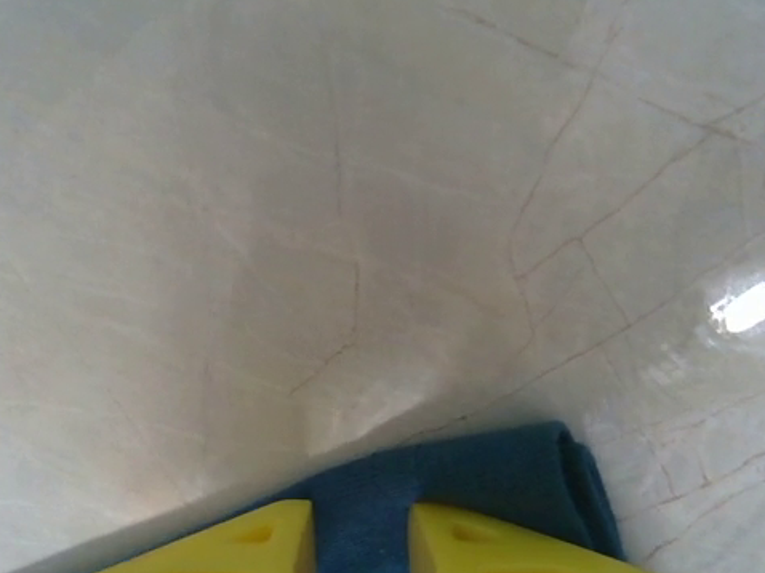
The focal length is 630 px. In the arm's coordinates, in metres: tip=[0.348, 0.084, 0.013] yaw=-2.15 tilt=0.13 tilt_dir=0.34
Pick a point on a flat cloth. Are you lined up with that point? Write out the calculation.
Flat cloth: at (488, 477)
Where the gripper would land: (363, 526)
Error right in the image ~ 0.018 m
Error up in the image ~ 0.011 m
Image right, in the arm's axes = (cos(yaw), sin(yaw)) = (cos(-2.15), sin(-2.15)) = (-0.547, -0.837)
Image up, in the arm's axes = (-sin(yaw), cos(yaw)) = (0.837, -0.547)
Move = error right * image right + error up * image up = 0.018 * (-0.547, -0.837) + 0.011 * (0.837, -0.547) = (-0.001, -0.021) m
New position = tip + move = (0.348, 0.084) + (-0.001, -0.021) = (0.347, 0.063) m
Distance to move = sqrt((-0.001)**2 + (-0.021)**2) = 0.021 m
Lined up (within 0.02 m)? 0.021 >= 0.02, so no
